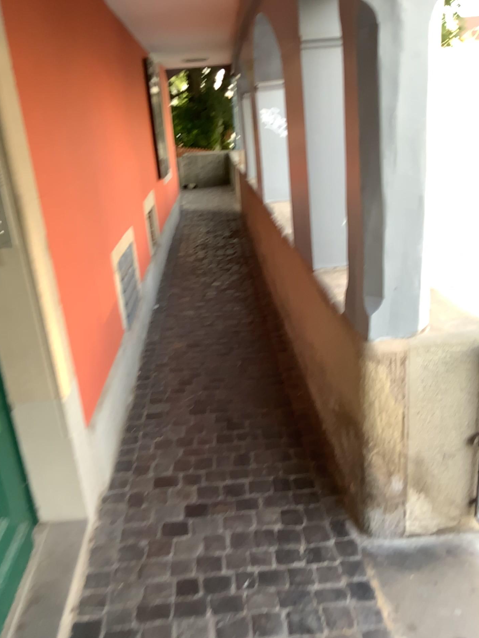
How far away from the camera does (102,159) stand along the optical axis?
3.03 m

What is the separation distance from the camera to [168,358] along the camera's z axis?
343cm

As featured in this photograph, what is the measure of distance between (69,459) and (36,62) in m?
1.44

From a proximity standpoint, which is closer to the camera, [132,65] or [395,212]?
[395,212]

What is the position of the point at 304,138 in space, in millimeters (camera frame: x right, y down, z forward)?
(285, -789, 2342)

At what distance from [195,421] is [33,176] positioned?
1.45 meters

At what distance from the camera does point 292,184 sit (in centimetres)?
244

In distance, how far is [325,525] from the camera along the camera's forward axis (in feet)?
6.52

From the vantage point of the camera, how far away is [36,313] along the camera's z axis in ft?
5.78

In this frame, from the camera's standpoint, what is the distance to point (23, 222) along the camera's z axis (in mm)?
1684

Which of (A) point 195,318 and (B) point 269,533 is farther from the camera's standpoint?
(A) point 195,318

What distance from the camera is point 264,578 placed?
5.82 ft

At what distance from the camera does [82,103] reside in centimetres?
264

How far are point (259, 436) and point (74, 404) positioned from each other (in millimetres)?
953

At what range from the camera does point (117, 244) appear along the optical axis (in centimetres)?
335

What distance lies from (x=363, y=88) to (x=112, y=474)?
71.4 inches

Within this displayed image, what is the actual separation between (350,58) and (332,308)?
89 centimetres

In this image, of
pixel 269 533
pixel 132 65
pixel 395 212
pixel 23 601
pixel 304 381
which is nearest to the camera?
pixel 395 212

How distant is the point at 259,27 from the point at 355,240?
292 cm

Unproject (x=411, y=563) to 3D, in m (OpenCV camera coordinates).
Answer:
(0.58, 0.82, 1.81)

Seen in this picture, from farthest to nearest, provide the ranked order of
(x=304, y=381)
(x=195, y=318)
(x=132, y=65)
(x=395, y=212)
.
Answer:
(x=132, y=65) → (x=195, y=318) → (x=304, y=381) → (x=395, y=212)

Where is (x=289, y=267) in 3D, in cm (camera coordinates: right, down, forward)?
(30, -31, 322)
